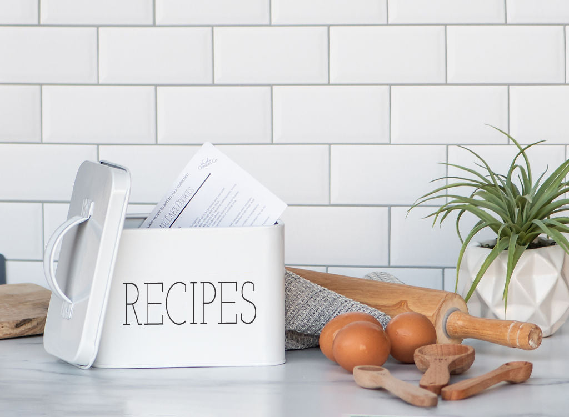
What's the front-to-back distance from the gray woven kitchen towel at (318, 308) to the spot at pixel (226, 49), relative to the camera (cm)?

28.9

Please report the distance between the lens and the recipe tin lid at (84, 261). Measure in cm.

82.7

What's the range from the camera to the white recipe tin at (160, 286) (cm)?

83.8

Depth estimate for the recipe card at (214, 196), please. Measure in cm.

86.6

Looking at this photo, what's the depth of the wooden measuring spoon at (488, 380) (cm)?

78.3

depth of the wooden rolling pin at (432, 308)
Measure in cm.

90.5

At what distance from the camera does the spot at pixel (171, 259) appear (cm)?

83.8

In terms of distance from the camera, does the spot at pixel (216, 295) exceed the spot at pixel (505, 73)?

no

